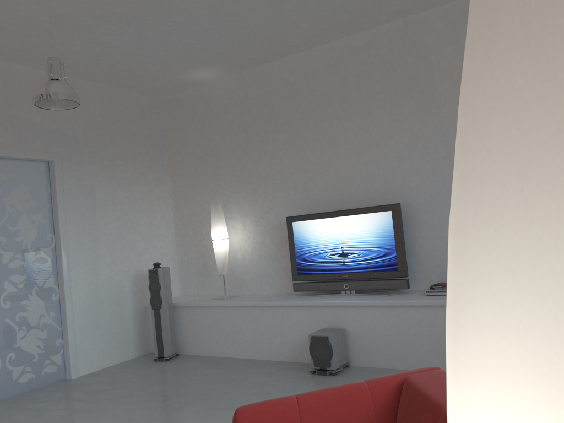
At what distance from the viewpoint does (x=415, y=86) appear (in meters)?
5.07

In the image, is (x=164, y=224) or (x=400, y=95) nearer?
(x=400, y=95)

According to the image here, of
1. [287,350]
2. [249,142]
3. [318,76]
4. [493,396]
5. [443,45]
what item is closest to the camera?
[493,396]

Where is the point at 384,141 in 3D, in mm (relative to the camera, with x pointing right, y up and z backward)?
(1108, 751, -5267)

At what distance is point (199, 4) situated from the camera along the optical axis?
4.39 metres

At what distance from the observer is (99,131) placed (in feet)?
20.1

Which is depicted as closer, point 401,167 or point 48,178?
point 401,167

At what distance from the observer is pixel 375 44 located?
5.30m

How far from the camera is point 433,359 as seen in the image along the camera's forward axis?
4421mm

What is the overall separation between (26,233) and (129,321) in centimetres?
169

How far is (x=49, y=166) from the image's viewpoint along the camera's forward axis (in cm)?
560

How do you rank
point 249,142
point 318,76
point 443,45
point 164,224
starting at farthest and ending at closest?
point 164,224, point 249,142, point 318,76, point 443,45

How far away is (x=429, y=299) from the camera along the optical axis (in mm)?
4452

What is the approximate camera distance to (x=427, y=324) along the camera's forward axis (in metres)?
4.45

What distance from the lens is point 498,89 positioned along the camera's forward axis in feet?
1.02

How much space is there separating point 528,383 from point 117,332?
629 centimetres

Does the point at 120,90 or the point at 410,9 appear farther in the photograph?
the point at 120,90

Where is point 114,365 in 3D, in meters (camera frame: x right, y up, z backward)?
(-2.01, -1.86, -5.87)

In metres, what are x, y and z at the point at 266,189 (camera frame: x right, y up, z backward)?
(-0.19, 0.27, -6.12)

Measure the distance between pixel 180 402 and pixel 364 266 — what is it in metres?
2.25

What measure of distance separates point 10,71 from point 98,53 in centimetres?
97

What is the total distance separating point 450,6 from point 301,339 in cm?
372

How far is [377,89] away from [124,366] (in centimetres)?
433
